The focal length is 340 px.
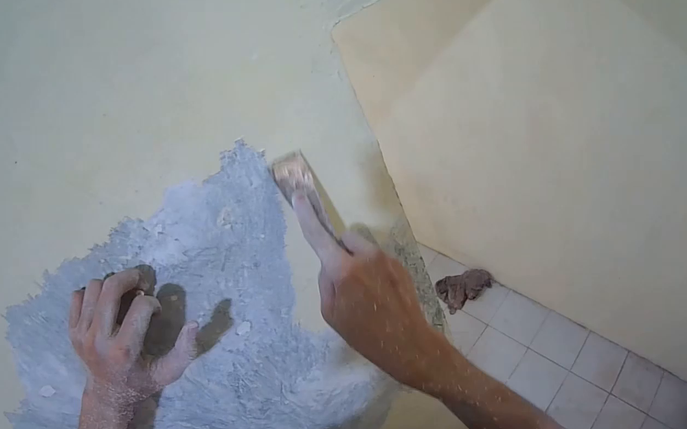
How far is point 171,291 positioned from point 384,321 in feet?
0.631

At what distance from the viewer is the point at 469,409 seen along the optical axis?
0.793ft

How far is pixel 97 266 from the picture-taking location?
21.9cm

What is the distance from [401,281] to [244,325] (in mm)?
185

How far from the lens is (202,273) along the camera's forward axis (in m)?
0.290

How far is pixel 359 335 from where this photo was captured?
25.3 cm

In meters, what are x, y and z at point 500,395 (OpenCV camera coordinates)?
(0.142, 0.162, 0.249)

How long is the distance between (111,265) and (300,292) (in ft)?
0.706

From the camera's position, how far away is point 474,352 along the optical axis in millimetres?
2045

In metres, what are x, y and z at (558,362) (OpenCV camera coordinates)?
(1.357, 0.906, 1.663)

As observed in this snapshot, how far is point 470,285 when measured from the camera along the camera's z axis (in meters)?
2.258

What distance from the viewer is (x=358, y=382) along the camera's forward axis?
54.5cm

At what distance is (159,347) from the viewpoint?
27.4 cm

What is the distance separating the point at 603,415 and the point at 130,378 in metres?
2.430

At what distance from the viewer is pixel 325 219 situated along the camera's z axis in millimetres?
307

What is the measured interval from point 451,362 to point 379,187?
0.224 metres

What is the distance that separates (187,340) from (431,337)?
0.643 ft

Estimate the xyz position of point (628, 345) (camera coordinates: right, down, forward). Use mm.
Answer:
(1867, 802, 1492)
